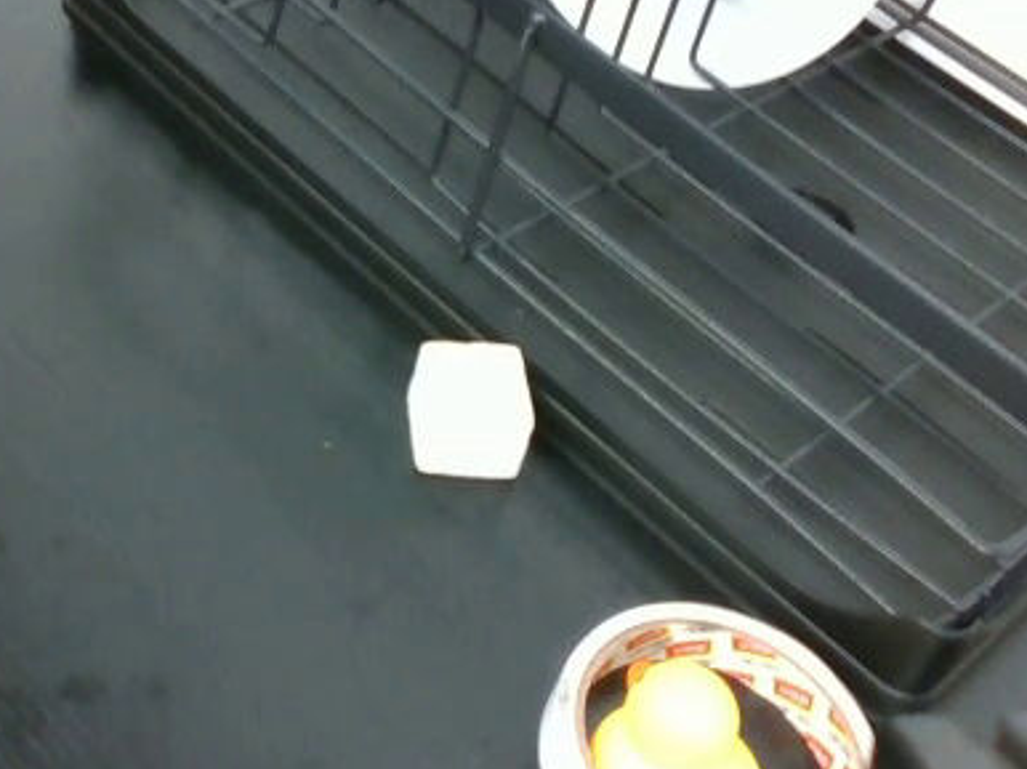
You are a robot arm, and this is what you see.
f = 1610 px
Question: To pick up the white cube near (x=466, y=403), how wide is it across in centimeters? Return JSON.
Answer: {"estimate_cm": 4.1}

Question: Who's closer to the camera, the rack or the white cube near (x=466, y=403)? Return JSON.
Answer: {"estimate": "white cube"}

